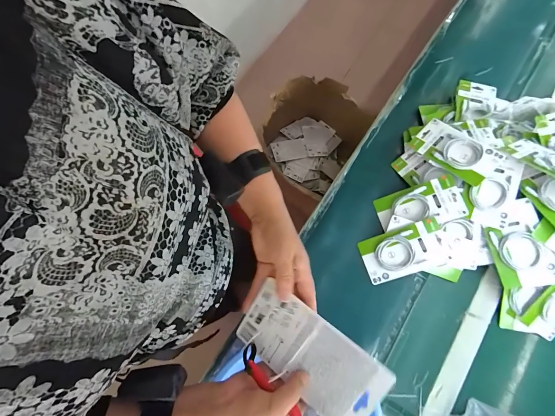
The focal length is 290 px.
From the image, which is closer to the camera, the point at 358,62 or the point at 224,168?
the point at 224,168

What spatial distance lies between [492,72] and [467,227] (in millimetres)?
540

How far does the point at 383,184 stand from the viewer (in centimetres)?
75.6

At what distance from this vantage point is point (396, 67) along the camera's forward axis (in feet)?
6.837

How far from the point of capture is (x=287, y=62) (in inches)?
92.92

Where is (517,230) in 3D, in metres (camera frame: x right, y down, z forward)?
(0.528, 0.049, 0.634)

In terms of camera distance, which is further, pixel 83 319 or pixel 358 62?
pixel 358 62

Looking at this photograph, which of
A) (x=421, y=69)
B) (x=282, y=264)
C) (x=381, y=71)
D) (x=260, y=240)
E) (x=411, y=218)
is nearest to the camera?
(x=282, y=264)

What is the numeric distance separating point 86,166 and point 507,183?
798 millimetres

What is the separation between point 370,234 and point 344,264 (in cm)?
9.7

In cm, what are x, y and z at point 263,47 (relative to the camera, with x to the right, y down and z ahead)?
(-10.5, -121.2, 217.1)

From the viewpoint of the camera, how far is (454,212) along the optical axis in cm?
66.2

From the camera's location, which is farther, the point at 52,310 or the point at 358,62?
the point at 358,62

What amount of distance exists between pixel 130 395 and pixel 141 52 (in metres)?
0.355

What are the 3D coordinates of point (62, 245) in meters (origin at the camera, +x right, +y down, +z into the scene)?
(-0.139, 0.024, 0.187)

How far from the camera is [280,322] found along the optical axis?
1.206ft

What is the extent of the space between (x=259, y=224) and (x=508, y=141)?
2.276 ft

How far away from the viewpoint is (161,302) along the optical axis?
27.0cm

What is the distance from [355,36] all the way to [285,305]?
2448 millimetres

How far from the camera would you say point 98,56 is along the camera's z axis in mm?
190

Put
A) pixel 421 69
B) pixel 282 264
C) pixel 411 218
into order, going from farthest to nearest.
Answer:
1. pixel 421 69
2. pixel 411 218
3. pixel 282 264

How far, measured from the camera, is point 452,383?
2.001ft

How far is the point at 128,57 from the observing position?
203mm
